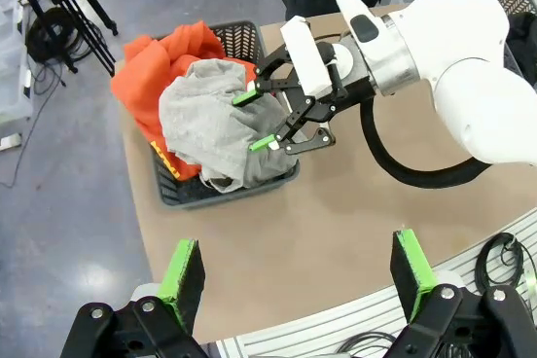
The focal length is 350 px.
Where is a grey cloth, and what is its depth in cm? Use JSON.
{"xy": [210, 133], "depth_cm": 43.0}
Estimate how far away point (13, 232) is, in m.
1.282
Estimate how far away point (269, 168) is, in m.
0.504
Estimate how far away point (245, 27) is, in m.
0.625
